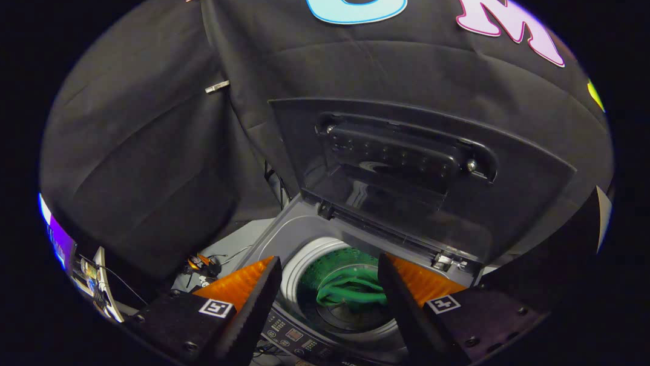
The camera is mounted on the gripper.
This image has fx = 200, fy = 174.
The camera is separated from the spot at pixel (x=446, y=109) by 43.3 centimetres.
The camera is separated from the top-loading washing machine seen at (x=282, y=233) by 37.3 centimetres.
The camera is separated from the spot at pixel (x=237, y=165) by 97.7 centimetres.
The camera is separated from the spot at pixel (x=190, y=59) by 52.0 centimetres.
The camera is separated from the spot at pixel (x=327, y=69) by 51.5 centimetres.
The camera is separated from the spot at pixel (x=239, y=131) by 86.7 centimetres.
